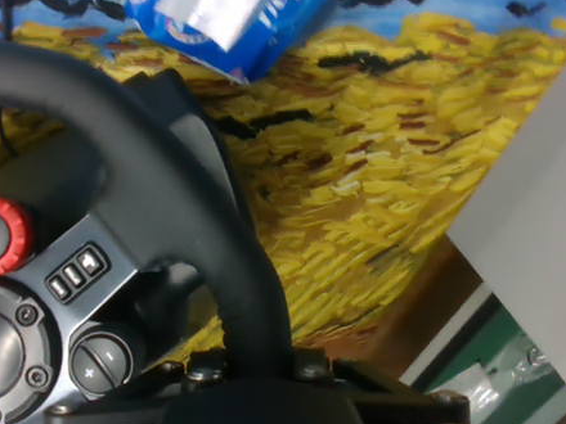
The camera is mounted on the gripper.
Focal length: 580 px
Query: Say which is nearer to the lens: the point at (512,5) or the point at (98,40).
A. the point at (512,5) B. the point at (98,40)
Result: B
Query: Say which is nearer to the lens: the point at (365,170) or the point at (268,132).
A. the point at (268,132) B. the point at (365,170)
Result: A
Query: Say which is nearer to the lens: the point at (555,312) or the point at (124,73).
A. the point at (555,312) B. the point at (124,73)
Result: B
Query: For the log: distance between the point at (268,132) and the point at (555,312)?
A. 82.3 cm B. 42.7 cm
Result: B
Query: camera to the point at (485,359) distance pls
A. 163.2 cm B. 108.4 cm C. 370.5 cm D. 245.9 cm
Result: B
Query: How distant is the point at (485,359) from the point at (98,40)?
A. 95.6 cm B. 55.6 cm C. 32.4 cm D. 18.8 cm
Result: A
